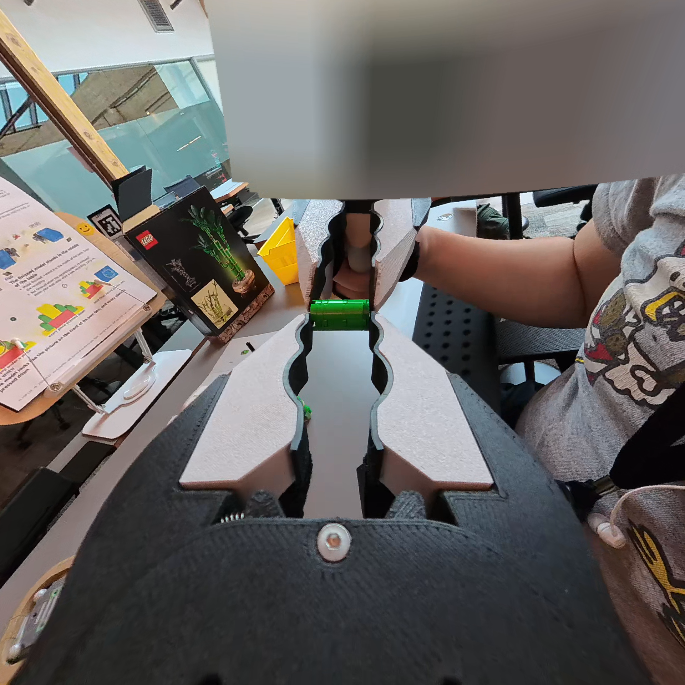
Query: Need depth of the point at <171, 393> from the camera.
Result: 57.0 cm
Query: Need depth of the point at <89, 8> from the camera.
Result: 368.1 cm
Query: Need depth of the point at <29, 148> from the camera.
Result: 317.4 cm
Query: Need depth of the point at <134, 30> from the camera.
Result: 417.3 cm
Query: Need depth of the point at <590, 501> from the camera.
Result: 19.1 cm
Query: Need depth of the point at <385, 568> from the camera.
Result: 4.7 cm
